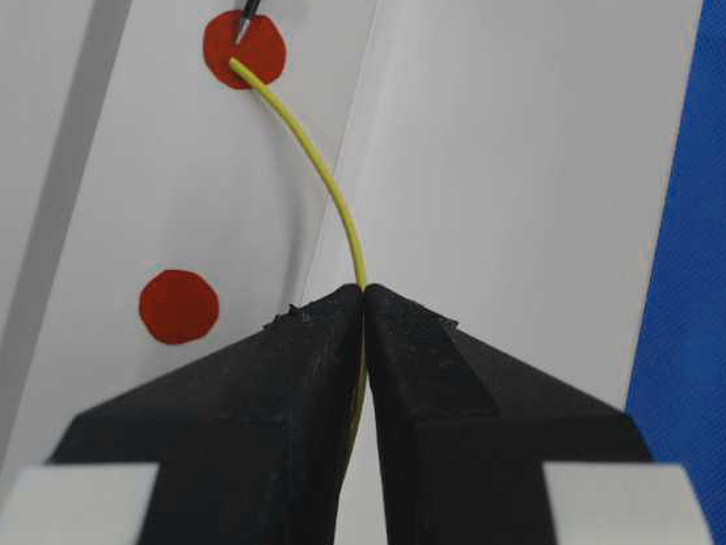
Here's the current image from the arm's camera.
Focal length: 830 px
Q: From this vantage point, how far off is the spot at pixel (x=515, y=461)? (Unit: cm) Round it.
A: 7 cm
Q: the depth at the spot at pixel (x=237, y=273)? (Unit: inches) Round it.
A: 7 in
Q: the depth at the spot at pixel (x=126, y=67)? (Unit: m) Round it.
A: 0.18 m
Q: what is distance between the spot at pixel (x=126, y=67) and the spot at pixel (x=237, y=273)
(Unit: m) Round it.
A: 0.05 m
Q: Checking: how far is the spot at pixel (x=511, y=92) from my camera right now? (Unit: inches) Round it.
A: 8 in
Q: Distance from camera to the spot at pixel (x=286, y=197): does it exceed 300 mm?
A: nope
